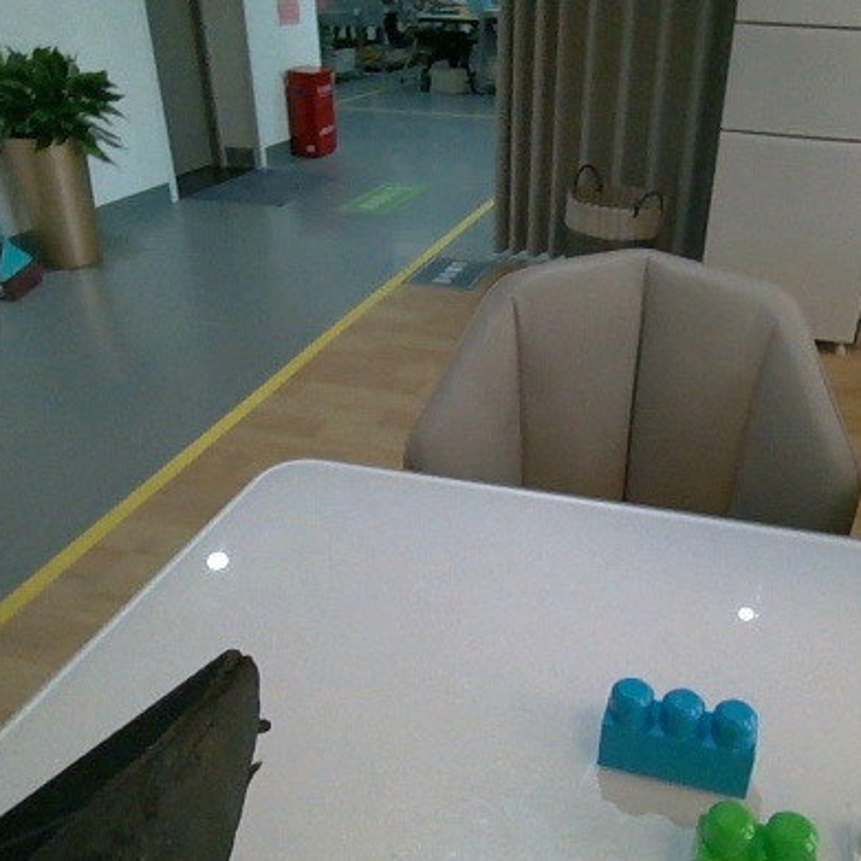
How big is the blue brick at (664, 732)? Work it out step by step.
Real span ≈ 9.2 cm
Edge pixels: (603, 718), (753, 753)
Span in the image = √((753 − 603)² + (753 − 718)²) = 154 px
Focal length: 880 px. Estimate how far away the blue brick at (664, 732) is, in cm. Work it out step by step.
Depth = focal length × real span / span in the image = 880 × 9.2 / 154 = 52.6 cm
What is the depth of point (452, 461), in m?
0.940
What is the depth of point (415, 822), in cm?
53.2
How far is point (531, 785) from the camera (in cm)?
55.9
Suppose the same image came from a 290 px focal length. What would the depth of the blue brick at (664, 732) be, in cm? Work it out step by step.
Depth = focal length × real span / span in the image = 290 × 9.2 / 154 = 17.3 cm
